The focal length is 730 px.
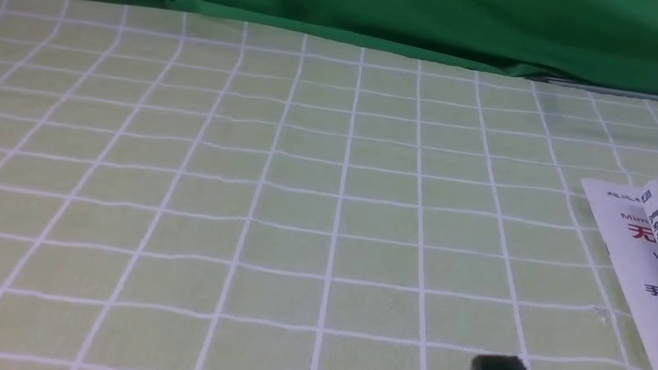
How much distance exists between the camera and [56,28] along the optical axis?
611 mm

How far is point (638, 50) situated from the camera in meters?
0.607

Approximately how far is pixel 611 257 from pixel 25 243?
0.314m

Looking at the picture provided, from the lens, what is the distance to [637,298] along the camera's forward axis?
37.8cm

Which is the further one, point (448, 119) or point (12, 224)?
point (448, 119)

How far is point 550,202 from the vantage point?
1.503 ft

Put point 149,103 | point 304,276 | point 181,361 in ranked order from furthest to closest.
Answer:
point 149,103 > point 304,276 > point 181,361

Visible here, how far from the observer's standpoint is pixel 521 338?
34.9 centimetres

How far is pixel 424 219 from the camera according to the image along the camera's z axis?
43.4 cm

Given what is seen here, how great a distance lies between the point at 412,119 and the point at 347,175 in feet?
0.329

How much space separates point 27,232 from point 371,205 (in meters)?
0.187

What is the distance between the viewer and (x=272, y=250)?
395mm

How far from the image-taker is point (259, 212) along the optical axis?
1.388 feet

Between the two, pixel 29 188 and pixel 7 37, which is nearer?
pixel 29 188

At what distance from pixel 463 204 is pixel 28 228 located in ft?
0.801

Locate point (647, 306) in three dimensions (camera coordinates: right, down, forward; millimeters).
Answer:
(167, 63, 373)

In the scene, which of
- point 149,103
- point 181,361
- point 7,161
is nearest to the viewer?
point 181,361

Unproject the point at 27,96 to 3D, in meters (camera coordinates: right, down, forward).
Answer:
(-0.200, -0.058, 0.512)

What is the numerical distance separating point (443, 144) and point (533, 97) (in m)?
0.123

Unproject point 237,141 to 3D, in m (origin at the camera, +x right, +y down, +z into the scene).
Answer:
(-0.060, -0.028, 0.488)

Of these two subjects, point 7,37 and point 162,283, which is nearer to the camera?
point 162,283

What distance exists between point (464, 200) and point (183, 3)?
1.105 ft

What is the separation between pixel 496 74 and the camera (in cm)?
62.7
